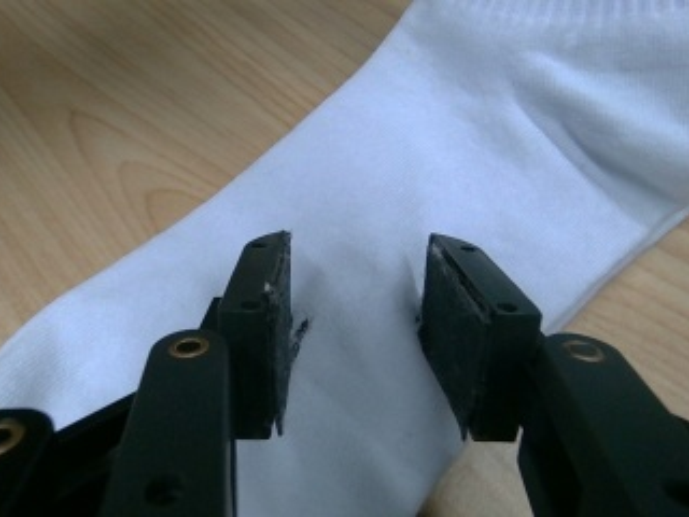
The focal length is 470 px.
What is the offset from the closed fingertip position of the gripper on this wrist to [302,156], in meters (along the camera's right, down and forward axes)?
(-0.015, -0.036, 0.024)

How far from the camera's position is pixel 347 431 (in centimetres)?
9.8

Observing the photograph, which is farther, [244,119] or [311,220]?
[244,119]

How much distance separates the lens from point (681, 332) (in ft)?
0.376

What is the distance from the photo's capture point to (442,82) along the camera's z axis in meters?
0.152

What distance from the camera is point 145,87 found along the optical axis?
153 mm

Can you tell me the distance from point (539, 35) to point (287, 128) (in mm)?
83

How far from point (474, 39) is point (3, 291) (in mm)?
155

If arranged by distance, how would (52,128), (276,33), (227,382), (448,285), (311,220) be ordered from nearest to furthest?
(227,382) < (448,285) < (311,220) < (52,128) < (276,33)

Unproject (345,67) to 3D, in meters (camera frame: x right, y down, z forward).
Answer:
(0.000, -0.066, 0.162)

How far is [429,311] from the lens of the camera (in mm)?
94

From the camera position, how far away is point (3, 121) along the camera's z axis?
14.3 cm

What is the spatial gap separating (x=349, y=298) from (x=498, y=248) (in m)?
0.039

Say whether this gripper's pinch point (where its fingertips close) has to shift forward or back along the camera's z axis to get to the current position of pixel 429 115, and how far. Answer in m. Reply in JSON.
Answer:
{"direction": "forward", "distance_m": 0.033}

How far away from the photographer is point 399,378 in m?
0.093

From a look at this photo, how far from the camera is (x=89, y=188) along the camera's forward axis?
0.130 metres

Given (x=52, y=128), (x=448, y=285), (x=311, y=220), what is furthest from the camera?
(x=52, y=128)

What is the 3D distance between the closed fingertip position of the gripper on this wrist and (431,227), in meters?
0.022

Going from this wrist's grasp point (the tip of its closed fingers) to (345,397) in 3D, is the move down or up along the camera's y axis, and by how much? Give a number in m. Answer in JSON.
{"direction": "down", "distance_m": 0.022}

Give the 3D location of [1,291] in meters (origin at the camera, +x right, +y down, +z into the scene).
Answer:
(-0.087, 0.008, 0.113)

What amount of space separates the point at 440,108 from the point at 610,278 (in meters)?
0.069

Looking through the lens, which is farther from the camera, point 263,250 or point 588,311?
point 588,311

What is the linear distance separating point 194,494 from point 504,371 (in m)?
0.047

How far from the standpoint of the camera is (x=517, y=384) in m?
0.072

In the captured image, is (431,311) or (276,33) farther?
(276,33)

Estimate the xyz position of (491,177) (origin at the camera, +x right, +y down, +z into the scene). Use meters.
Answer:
(0.042, -0.023, 0.135)

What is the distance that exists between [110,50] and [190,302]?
0.118 meters
